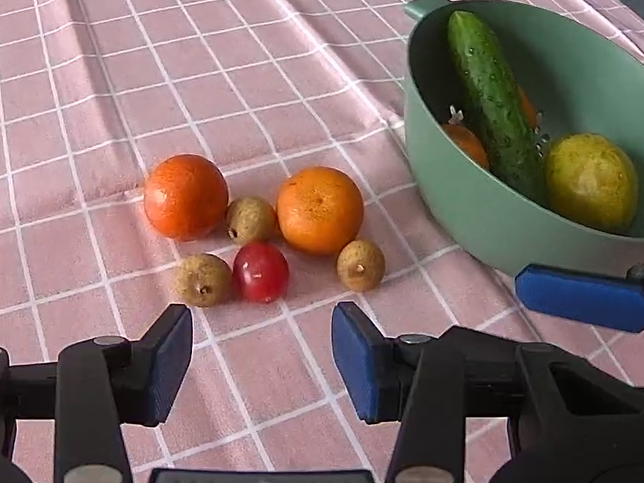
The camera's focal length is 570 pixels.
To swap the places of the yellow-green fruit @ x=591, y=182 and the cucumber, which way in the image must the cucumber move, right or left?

Right.

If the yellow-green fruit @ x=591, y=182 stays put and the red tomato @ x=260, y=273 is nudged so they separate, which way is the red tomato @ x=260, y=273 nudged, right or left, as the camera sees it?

Left.

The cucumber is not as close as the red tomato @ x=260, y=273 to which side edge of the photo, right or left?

Left.

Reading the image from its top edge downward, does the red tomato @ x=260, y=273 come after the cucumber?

Yes.

